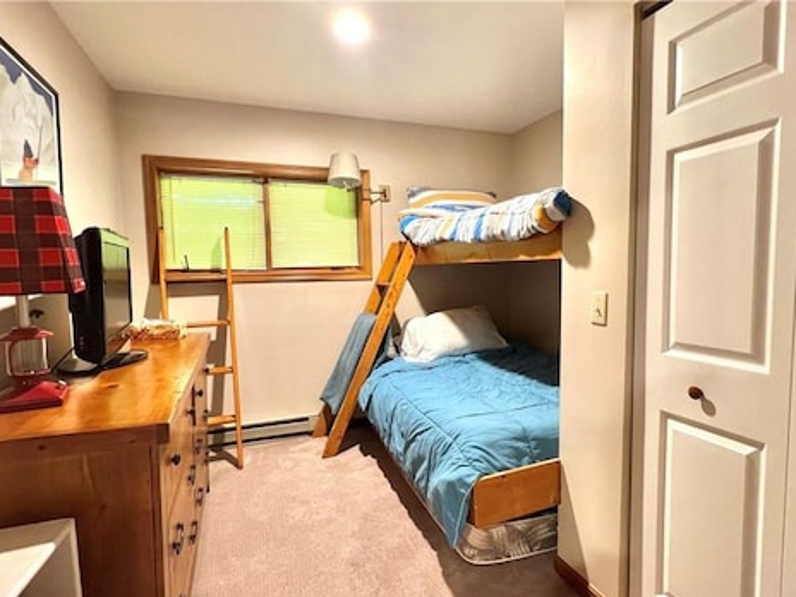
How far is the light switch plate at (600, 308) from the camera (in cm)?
147.0
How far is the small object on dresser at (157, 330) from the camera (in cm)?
225.4
